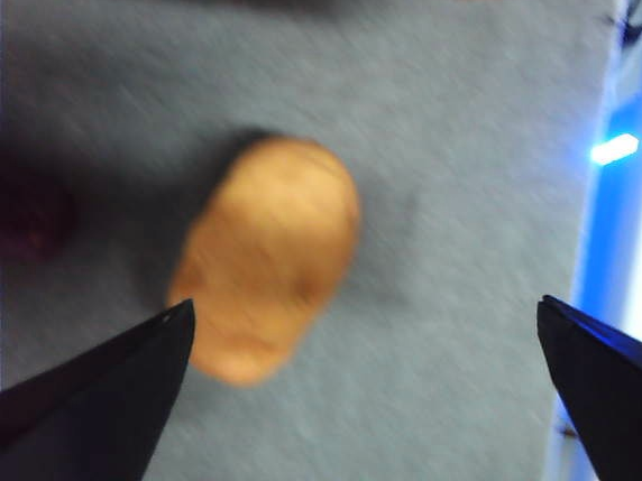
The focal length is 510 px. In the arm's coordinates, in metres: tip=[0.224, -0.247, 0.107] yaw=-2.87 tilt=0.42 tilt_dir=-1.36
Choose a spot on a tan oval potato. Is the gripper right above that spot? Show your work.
Tan oval potato: at (271, 242)
Where the gripper would land: (362, 285)
Offset right in the picture ≈ -0.032 m
Offset up in the picture ≈ 0.019 m
Picture right, in the arm's axes = (cos(yaw), sin(yaw)) = (cos(-2.87), sin(-2.87)) = (-0.963, -0.268)
Picture up, in the arm's axes = (-sin(yaw), cos(yaw)) = (0.268, -0.963)
Move = offset right × picture right + offset up × picture up = -0.032 × (-0.963, -0.268) + 0.019 × (0.268, -0.963) = (0.036, -0.010) m
New position = tip + move = (0.224, -0.247) + (0.036, -0.010) = (0.260, -0.257) m
Distance to move = √(0.036² + (-0.010)²) = 0.037 m
Lined up (within 0.02 m)? 0.037 ≥ 0.02, so no
